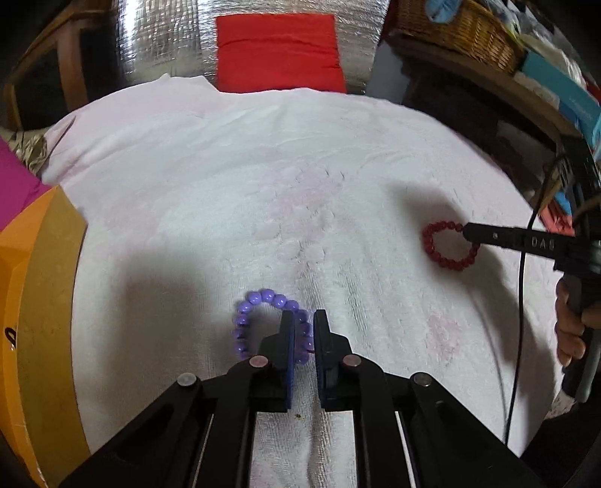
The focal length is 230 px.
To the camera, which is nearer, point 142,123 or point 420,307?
point 420,307

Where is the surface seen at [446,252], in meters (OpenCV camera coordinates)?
(0.143, -0.005, 0.193)

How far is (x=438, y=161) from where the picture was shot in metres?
0.31

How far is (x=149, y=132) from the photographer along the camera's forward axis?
30.6 cm

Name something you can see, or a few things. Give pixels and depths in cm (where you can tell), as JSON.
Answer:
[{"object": "orange box", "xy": [38, 338]}, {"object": "pale pink towel", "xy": [300, 180], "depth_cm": 22.5}, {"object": "red bracelet", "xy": [441, 244]}, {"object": "purple bead bracelet", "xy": [247, 308]}, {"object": "red cushion", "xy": [278, 52]}]

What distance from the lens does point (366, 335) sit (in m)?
0.14

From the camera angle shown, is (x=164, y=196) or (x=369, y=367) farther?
(x=164, y=196)

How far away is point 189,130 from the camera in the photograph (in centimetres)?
30.4

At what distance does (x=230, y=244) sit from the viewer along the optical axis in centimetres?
17.8

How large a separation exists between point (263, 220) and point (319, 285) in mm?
74

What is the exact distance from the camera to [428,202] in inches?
9.13

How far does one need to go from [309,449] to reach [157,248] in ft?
0.61

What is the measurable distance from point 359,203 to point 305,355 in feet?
0.49

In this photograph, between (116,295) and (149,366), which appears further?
(116,295)

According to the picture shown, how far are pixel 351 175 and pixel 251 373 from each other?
0.23 m

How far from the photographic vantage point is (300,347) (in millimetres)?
131

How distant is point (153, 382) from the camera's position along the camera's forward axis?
11.2 cm

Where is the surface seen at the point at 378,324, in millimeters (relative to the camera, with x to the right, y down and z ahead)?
(55, 46, 150)
